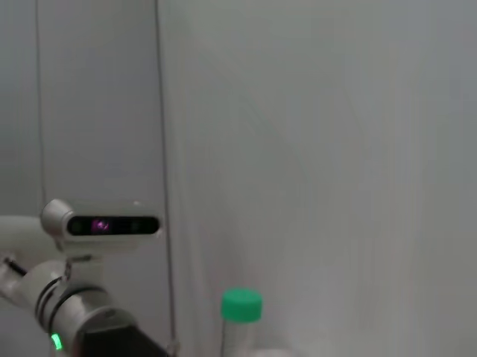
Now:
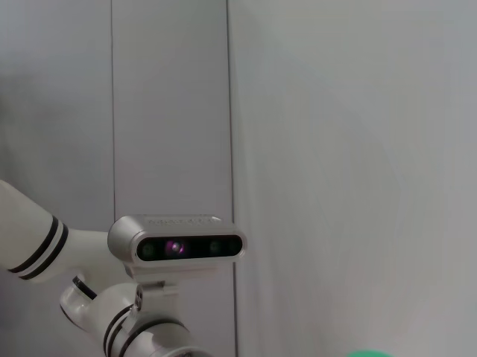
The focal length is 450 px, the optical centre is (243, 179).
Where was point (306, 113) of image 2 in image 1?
[229, 106]
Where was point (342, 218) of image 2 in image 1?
[260, 201]
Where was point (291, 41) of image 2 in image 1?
[215, 39]
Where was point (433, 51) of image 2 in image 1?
[331, 54]
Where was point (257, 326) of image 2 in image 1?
[188, 305]
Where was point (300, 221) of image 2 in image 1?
[225, 205]
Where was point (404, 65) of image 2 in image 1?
[308, 66]
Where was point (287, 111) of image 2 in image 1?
[212, 104]
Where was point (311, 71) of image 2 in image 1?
[233, 67]
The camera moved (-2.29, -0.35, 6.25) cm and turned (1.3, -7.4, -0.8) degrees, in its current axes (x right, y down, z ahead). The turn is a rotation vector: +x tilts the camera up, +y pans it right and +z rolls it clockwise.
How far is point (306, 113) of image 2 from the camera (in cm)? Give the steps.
In image 1: (229, 106)
Lens distortion: small
Without the rotation = (229, 106) rotated by (-1.3, 7.4, 0.8) degrees = (288, 116)
Parallax in x = 288 − 306 = -18 px
Pixels from centre = 288 − 243 = 45 px
Depth = (focal length × move right − pixels from centre × move ahead) / parallax = (450 × (-2.29) − 45 × 6.25) / (-18) = (-1030.5 − 281.25) / (-18) = -1311.75 / (-18) = 72.9 cm
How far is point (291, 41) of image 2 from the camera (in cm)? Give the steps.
In image 1: (215, 39)
Lens distortion: small
Without the rotation = (215, 39) rotated by (-1.3, 7.4, 0.8) degrees = (275, 50)
Parallax in x = 275 − 291 = -16 px
Pixels from centre = 275 − 243 = 32 px
Depth = (focal length × move right − pixels from centre × move ahead) / parallax = (450 × (-2.29) − 32 × 6.25) / (-16) = (-1030.5 − 200) / (-16) = -1230.5 / (-16) = 76.9 cm
